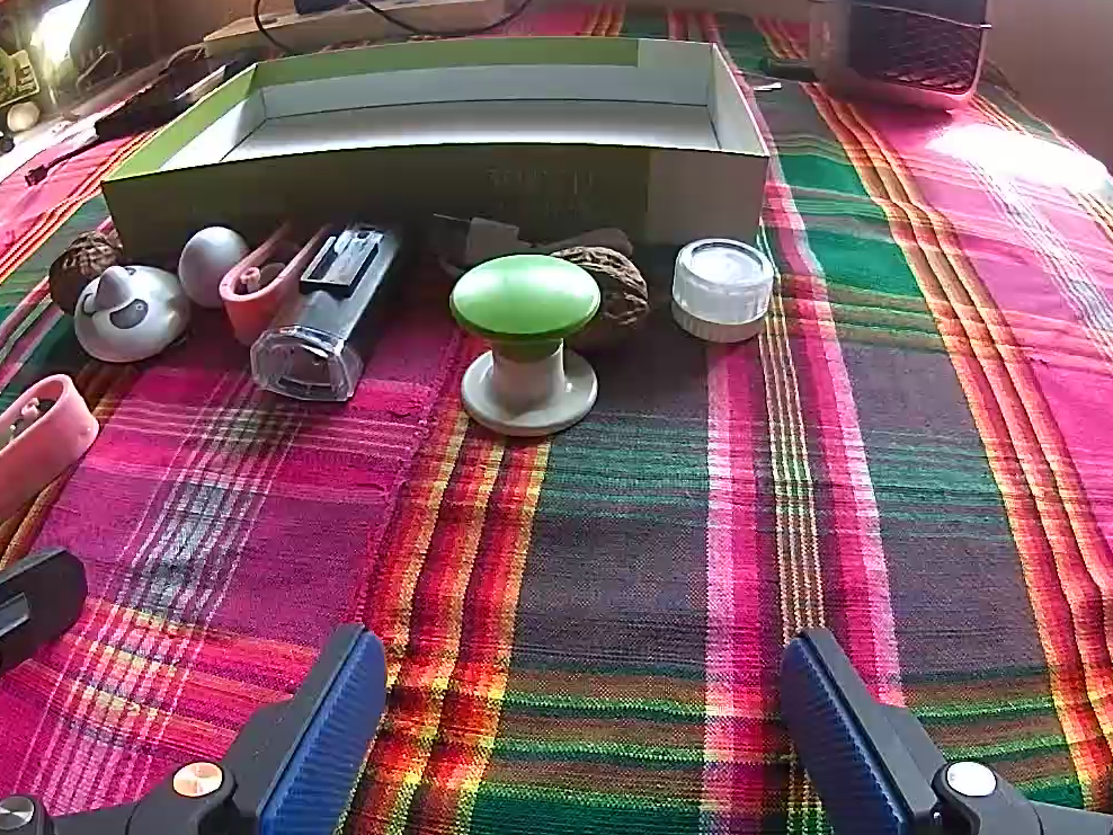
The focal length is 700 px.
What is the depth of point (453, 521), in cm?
14.6
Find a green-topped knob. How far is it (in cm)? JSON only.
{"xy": [525, 338], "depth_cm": 14.3}
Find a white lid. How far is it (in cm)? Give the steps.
Pixel: (722, 284)
Edge pixels: (672, 287), (772, 296)
Apparent size = √((772 − 672)² + (296 − 287)²) = 100 px
Real size ≈ 2.7 cm
Depth = focal length × real size ÷ apparent size = 700 × 2.7 ÷ 100 = 18.9 cm
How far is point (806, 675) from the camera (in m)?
0.102
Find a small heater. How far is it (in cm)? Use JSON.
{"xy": [904, 6], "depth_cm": 30.0}
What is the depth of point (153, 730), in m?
0.110
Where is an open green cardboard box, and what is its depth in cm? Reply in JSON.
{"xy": [425, 192], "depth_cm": 20.8}
